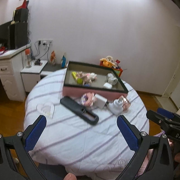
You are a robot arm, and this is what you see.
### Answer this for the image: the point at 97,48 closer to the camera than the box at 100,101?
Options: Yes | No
No

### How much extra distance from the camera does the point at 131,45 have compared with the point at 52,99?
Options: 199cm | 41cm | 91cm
91cm

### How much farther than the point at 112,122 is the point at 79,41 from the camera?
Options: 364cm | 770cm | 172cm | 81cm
81cm

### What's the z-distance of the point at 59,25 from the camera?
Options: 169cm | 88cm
88cm

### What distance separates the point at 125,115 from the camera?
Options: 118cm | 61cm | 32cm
32cm

